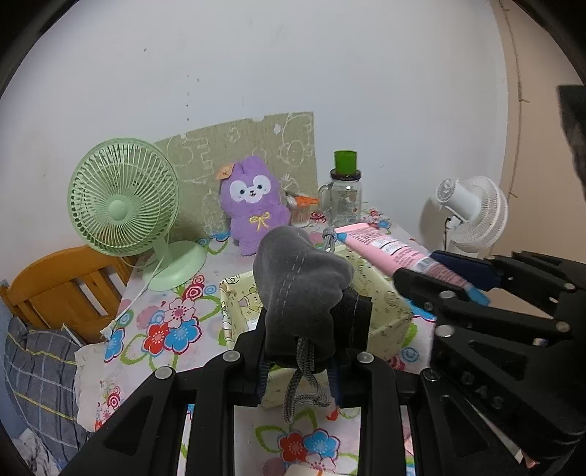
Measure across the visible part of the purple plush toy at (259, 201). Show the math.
Real size ≈ 12.3 cm
Opposite edges: (227, 213), (279, 195)
Size in pixels = sqrt((279 - 227)^2 + (213 - 195)^2) = 55 px
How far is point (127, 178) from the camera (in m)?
0.260
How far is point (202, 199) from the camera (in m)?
0.533
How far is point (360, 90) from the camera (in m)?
0.474
